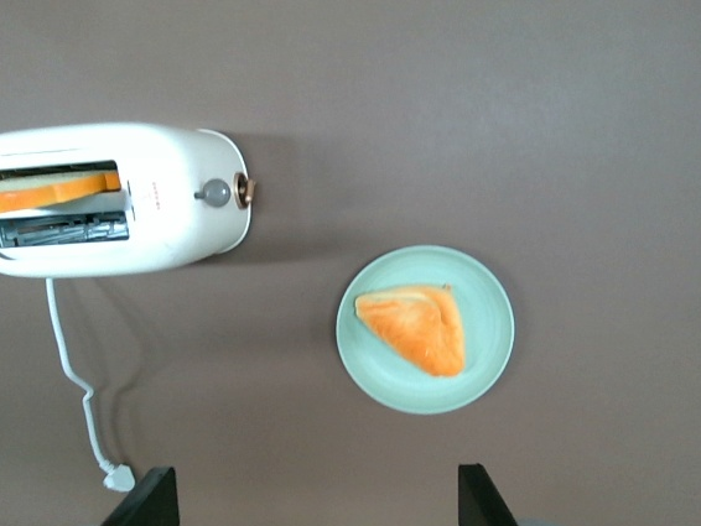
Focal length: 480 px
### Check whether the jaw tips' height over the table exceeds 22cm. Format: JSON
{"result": true}

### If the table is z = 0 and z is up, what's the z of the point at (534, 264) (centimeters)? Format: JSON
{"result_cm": 0.0}

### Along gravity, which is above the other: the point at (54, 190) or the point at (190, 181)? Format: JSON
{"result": "point at (54, 190)"}

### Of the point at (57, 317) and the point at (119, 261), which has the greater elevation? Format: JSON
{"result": "point at (119, 261)"}

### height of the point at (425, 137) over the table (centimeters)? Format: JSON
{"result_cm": 0.0}

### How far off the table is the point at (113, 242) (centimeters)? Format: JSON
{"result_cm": 16.1}

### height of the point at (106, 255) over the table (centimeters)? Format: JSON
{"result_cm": 16.2}

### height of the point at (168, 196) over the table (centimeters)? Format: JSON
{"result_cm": 16.2}

